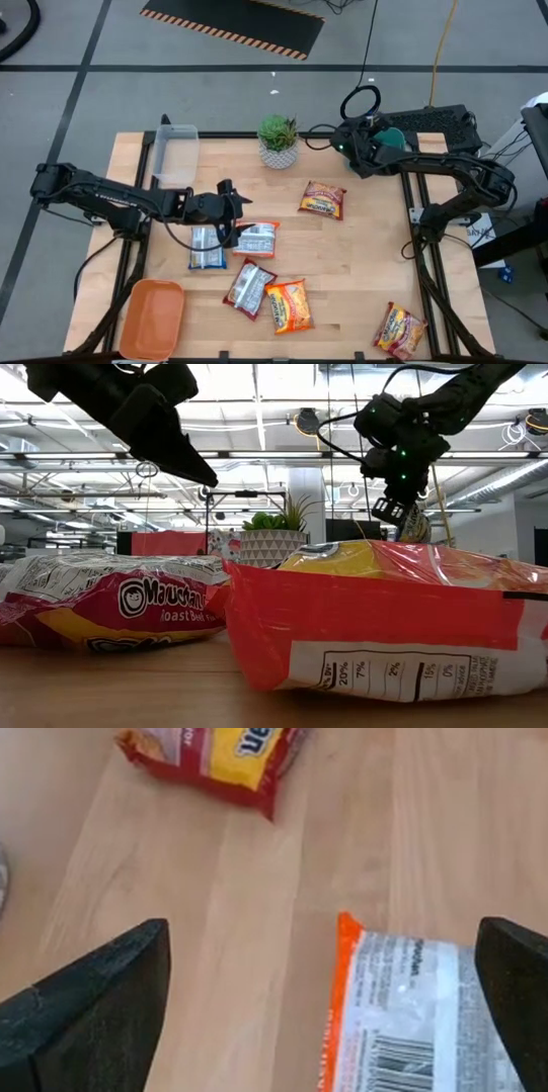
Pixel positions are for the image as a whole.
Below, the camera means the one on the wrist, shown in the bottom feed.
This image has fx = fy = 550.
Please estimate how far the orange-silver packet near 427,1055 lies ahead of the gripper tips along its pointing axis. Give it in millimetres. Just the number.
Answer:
66
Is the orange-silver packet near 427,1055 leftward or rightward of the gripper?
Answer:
right
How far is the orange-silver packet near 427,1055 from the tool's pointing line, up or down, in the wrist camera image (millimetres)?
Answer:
down: 81
